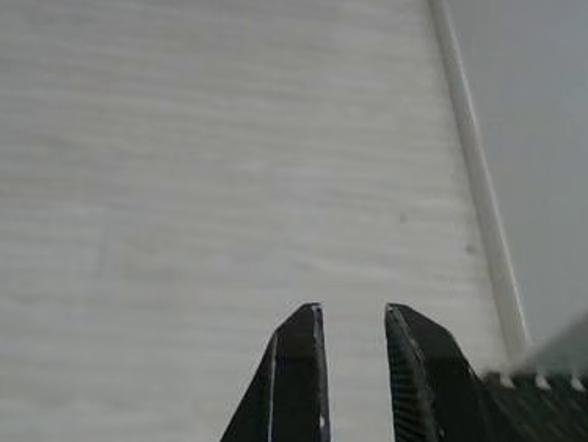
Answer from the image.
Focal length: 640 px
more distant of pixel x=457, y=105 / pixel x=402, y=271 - Pixel x=457, y=105.
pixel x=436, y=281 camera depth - 92.2 cm.
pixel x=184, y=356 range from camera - 80.5 cm.
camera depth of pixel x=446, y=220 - 98.7 cm.
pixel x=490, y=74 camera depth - 98.1 cm.
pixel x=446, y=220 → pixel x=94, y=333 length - 53.9 cm.
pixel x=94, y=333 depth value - 81.0 cm.
